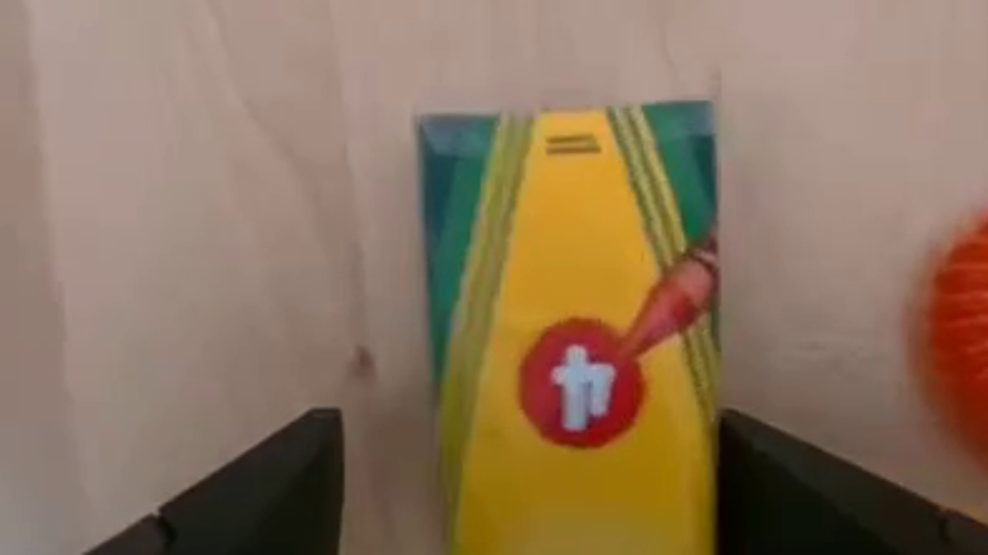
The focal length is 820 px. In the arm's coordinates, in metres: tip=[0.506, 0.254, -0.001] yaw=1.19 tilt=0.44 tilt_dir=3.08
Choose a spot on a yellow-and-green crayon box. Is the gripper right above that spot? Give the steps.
Yellow-and-green crayon box: at (574, 415)
Going straight down, the gripper lands at: (534, 449)
Error right in the picture ≈ 0.006 m
Error up in the picture ≈ 0.007 m
Picture right, in the arm's axes = (cos(yaw), sin(yaw)) = (cos(1.19), sin(1.19)) = (0.372, 0.928)
Picture up, in the arm's axes = (-sin(yaw), cos(yaw)) = (-0.928, 0.372)
Move = error right × picture right + error up × picture up = 0.006 × (0.372, 0.928) + 0.007 × (-0.928, 0.372) = (-0.004, 0.008) m
Target = tip + move = (0.506, 0.254) + (-0.004, 0.008) = (0.502, 0.262) m
Length of the move = √((-0.004)² + 0.008²) = 0.009 m
Lined up (within 0.02 m)? 0.009 < 0.02, so yes
